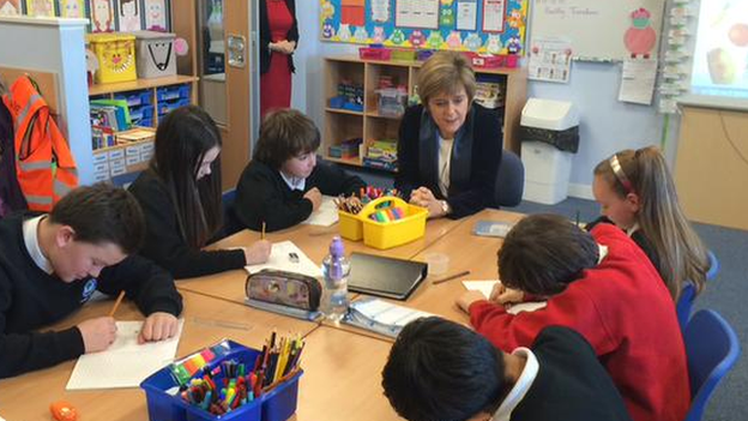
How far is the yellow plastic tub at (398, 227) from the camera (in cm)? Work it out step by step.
Edge pixels: (358, 215), (427, 215)
Physical size: about 22.3 cm
Size in pixels = 427 - 358 = 69 px
Focal length: about 700 px
Depth = focal length * physical size / size in pixels = 700 * 22.3 / 69 = 226.2 cm
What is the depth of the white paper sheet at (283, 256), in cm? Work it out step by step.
Edge pixels: (244, 266), (322, 271)
Physical size: about 23.0 cm
Size in pixels = sqrt((322 - 244)^2 + (271 - 266)^2) = 78 px
Depth = focal length * physical size / size in pixels = 700 * 23.0 / 78 = 206.4 cm
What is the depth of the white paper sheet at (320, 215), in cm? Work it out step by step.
Edge pixels: (303, 221), (338, 221)
Physical size: about 12.3 cm
Size in pixels = 338 - 303 = 35 px
Depth = focal length * physical size / size in pixels = 700 * 12.3 / 35 = 246.0 cm
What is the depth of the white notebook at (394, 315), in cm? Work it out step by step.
Edge pixels: (342, 322), (434, 314)
Physical size: about 22.6 cm
Size in pixels = sqrt((434 - 342)^2 + (322 - 314)^2) = 92 px
Depth = focal length * physical size / size in pixels = 700 * 22.6 / 92 = 172.0 cm
